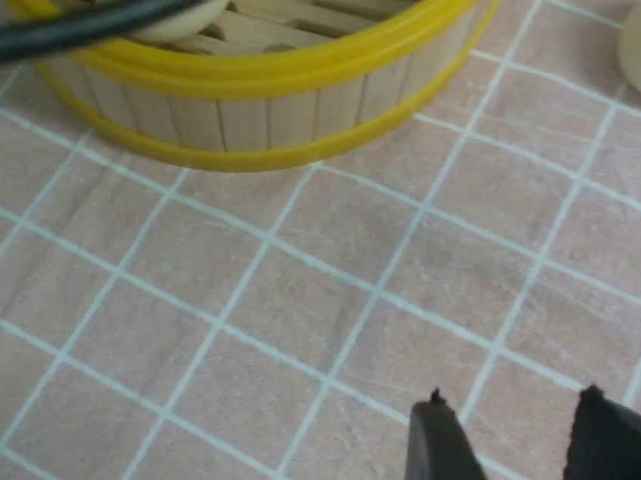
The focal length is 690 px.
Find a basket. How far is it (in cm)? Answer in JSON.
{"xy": [300, 78], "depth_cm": 23.7}
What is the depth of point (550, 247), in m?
0.269
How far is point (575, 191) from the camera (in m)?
0.276
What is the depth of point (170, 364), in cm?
26.6
